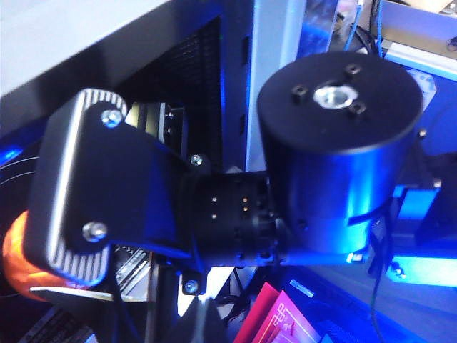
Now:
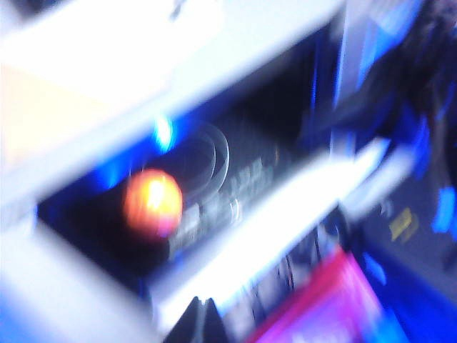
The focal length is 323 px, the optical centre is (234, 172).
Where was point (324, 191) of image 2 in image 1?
hidden
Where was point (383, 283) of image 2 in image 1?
[311, 298]
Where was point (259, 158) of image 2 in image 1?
hidden
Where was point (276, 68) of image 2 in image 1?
[163, 48]
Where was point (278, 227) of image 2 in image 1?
hidden
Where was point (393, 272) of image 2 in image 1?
[320, 286]
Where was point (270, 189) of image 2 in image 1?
hidden
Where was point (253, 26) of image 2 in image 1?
out of view
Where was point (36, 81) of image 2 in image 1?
out of view
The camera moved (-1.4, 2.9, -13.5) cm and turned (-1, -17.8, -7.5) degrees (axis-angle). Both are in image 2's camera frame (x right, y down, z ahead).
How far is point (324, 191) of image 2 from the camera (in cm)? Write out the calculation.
Same point in image 1: hidden, so can't triangulate
Depth ≈ 50.2 cm
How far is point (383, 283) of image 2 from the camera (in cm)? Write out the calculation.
Same point in image 1: (311, 298)
Lens distortion: small
Corrected for the turn = (311, 298) rotated by (1, 17.8, 7.5) degrees = (408, 324)
Shift in y = 324 − 283 = 41 px
Pixels from centre = 324 − 172 = 152 px
Depth = (focal length × move down − pixels from centre × move ahead) ÷ shift = (323 × 2.9 − 152 × (-13.5)) ÷ 41 = (936.7 − (-2052)) ÷ 41 = 2988.7 ÷ 41 = 72.9 cm
